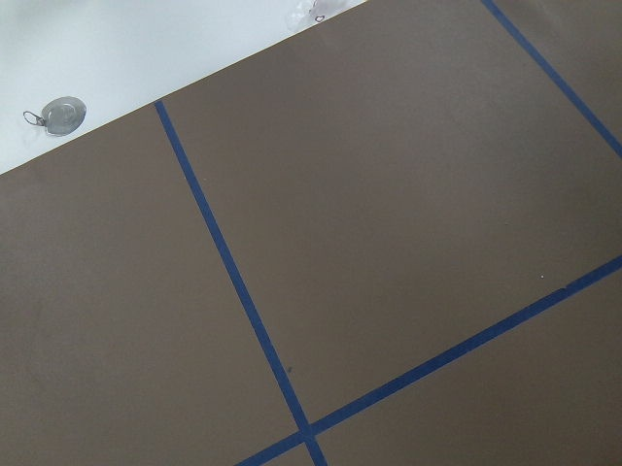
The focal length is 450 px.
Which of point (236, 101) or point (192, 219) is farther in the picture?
point (236, 101)

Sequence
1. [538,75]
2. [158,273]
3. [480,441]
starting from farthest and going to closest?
[538,75]
[158,273]
[480,441]

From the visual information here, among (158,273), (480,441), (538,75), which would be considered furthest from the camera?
(538,75)

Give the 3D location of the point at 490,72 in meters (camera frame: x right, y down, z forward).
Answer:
(0.199, -0.180, 0.499)

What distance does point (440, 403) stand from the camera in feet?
1.293

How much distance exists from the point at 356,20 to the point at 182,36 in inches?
10.91

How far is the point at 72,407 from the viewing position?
423 mm

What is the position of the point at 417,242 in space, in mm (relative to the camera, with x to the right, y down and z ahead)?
(105, 7, 444)

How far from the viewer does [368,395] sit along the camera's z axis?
40.2cm

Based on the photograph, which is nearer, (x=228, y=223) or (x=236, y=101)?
(x=228, y=223)

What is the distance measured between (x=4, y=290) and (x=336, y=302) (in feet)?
1.138

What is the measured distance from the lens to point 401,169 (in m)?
0.471

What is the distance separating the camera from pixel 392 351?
1.352ft

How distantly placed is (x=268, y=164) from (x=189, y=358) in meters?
0.215

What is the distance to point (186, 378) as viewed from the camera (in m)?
0.422

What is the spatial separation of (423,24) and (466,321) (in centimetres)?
34.7

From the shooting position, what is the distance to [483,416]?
0.387 metres

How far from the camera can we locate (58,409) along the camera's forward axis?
1.390 ft

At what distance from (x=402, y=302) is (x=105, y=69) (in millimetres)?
548

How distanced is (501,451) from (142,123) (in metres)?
0.493

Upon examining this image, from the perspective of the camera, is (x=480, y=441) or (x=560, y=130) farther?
(x=560, y=130)

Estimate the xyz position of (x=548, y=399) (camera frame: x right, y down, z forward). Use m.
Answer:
(0.204, 0.142, 0.387)

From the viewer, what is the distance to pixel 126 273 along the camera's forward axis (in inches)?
18.21
